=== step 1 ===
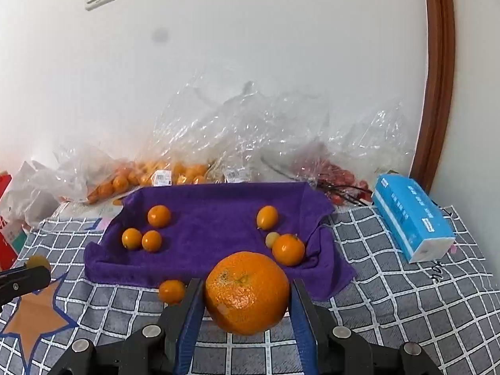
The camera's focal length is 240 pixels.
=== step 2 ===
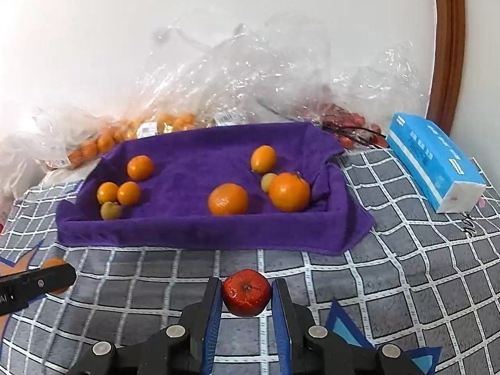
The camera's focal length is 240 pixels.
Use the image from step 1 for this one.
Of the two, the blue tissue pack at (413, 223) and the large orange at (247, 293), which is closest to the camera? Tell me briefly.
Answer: Going with the large orange.
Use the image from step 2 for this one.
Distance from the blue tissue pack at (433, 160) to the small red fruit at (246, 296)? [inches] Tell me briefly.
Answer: About 11.0in, straight-line.
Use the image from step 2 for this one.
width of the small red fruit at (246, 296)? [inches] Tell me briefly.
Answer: 0.9in, roughly.
